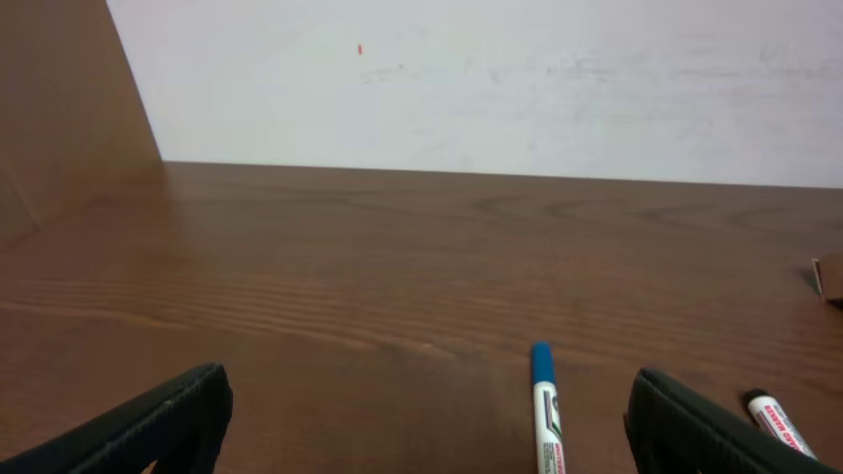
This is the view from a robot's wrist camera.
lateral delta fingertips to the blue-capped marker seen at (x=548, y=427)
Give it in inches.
Right by 2.9 inches.
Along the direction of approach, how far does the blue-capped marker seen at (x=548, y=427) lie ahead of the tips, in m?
About 0.105 metres.
